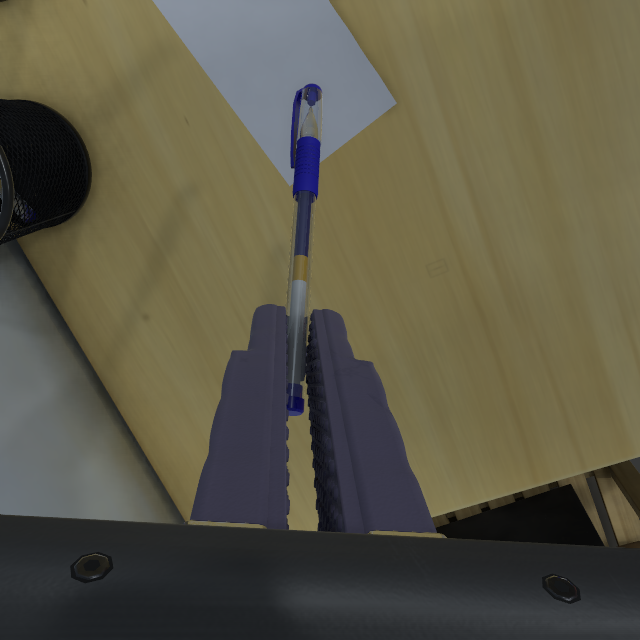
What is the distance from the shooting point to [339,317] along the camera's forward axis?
198 mm

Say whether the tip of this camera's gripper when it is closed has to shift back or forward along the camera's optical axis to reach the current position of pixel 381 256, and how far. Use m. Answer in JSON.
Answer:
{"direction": "forward", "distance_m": 0.165}

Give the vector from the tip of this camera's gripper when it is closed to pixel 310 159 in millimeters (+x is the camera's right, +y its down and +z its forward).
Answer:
(5, -74, 29)

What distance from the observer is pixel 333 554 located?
0.07 meters

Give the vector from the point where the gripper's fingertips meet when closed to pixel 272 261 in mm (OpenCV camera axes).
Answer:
(-23, -46, 173)

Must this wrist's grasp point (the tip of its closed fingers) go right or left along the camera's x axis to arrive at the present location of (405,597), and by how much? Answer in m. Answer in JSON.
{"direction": "right", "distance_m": 0.019}

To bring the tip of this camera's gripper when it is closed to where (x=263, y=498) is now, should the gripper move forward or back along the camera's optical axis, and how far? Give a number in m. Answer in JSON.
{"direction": "back", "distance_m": 0.110}

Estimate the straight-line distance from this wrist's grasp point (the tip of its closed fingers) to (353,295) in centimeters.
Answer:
18.0

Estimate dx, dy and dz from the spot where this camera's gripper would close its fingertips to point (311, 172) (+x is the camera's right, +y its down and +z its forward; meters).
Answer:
(0.005, -0.068, 0.027)

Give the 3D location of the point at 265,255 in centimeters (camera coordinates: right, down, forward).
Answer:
(-3.7, -4.4, 38.0)

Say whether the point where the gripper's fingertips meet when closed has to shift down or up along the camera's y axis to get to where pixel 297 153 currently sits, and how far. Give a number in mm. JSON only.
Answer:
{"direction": "up", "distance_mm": 78}

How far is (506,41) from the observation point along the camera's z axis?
1.065 feet

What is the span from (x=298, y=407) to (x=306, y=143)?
0.375ft

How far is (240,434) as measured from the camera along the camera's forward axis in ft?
0.39

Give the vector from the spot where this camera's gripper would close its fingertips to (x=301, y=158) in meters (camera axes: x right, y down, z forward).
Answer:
(0.001, -0.075, 0.029)

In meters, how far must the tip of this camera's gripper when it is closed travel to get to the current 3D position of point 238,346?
0.20

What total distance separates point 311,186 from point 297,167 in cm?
1.2

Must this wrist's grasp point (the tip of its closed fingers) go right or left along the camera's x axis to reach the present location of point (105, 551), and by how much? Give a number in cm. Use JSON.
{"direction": "left", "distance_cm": 1.8}

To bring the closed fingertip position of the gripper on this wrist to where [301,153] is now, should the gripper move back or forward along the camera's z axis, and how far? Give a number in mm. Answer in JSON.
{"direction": "forward", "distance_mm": 31}
